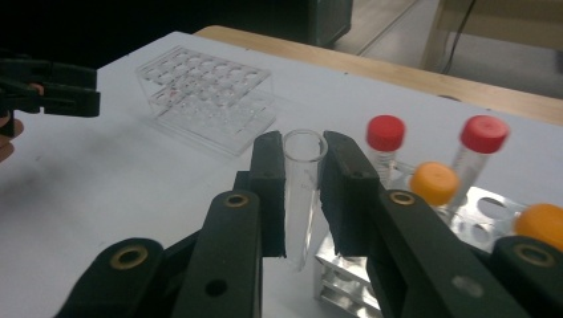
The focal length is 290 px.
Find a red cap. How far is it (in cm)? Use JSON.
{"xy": [385, 126], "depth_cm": 16.1}
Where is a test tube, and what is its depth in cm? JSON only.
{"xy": [306, 147], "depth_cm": 10.3}
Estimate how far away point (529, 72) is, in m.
1.680
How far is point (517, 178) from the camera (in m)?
0.295
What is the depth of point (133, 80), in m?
0.489
